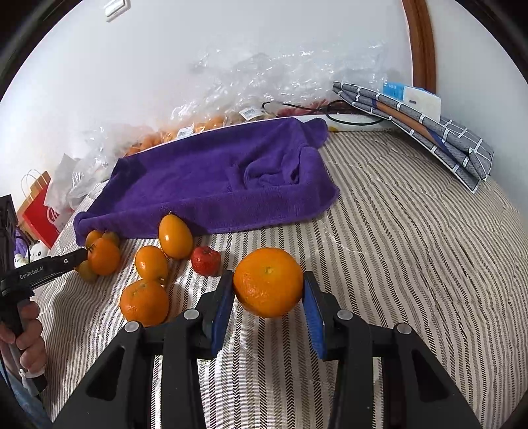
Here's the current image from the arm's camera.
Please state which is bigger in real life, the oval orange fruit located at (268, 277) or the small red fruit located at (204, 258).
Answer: The oval orange fruit
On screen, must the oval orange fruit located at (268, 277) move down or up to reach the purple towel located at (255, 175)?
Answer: Up
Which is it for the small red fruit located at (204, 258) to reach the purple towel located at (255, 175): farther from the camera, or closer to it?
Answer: Farther
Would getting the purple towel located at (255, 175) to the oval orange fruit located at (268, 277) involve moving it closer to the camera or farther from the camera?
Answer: Closer
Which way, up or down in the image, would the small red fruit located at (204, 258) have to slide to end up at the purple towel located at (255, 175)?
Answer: Up
